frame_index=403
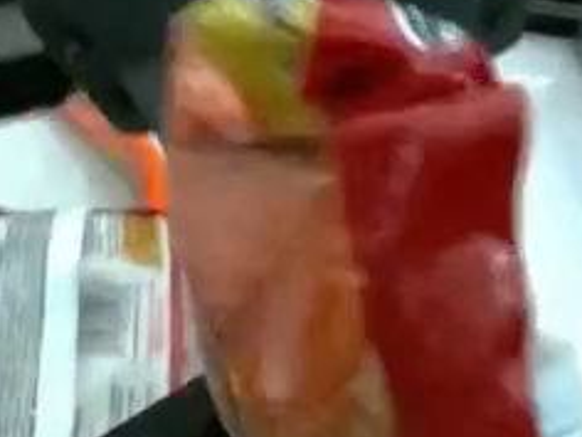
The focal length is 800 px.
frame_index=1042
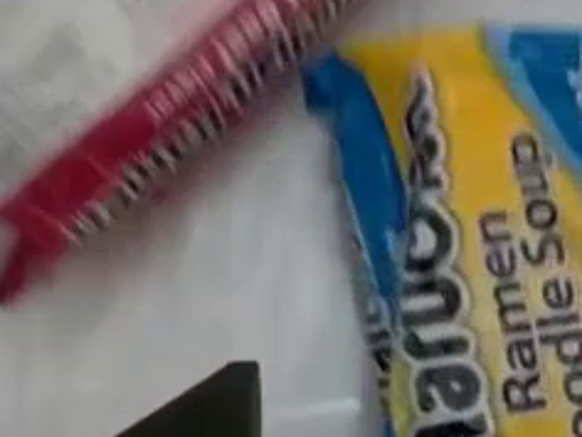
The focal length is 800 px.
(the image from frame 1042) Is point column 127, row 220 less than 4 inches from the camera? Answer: no
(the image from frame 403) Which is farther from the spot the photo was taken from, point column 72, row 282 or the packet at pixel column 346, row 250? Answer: Point column 72, row 282, by depth.
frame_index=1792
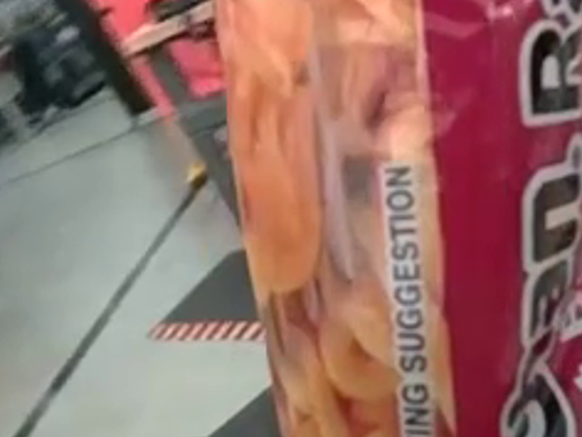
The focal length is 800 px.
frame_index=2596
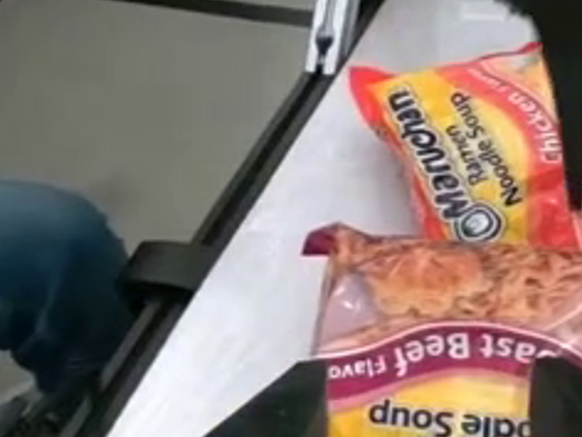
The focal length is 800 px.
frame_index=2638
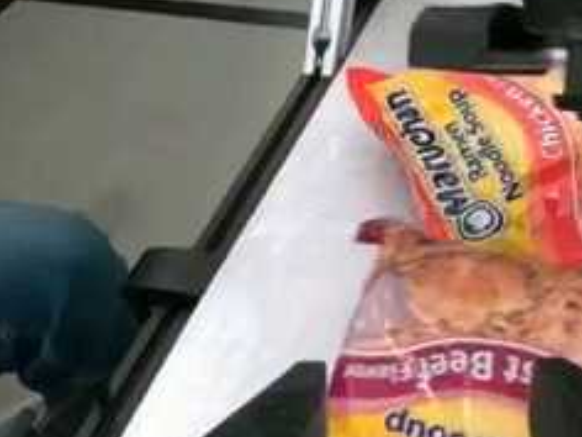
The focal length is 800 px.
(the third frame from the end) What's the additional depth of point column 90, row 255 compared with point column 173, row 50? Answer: Depth difference is 37.5 inches.
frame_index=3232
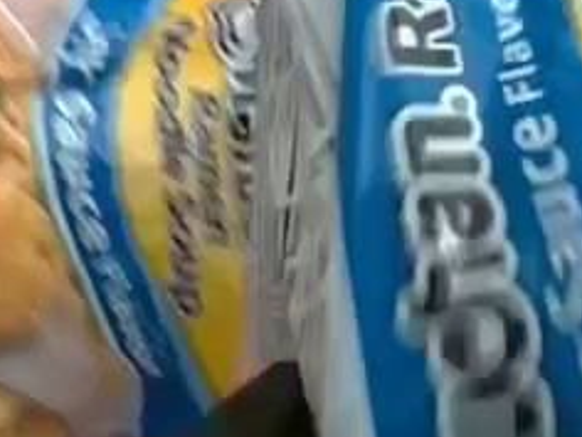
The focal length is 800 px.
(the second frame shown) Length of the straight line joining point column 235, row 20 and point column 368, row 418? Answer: About 3.2 inches apart.
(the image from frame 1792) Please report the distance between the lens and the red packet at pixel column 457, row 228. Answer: 2.4 inches or so.
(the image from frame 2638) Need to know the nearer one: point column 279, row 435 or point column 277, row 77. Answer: Pretty sure it's point column 279, row 435.
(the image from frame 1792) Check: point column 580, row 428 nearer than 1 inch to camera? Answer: no
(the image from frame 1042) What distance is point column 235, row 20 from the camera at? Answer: Roughly 6.0 inches.
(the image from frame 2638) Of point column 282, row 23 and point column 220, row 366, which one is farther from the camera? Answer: Point column 282, row 23.
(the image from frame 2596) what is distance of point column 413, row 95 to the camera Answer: It's 14.5 inches away.
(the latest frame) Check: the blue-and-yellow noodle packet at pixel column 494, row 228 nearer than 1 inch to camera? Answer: no
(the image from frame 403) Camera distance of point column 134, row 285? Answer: Close to 10.5 inches.
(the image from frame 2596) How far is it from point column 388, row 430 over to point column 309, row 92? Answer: My estimate is 9.6 inches.
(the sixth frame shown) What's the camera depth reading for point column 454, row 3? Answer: Close to 3.2 inches.
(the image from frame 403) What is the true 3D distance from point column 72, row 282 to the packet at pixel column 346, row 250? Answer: My estimate is 8.0 inches.
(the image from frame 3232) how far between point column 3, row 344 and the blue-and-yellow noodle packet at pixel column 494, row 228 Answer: I get 3.5 inches.
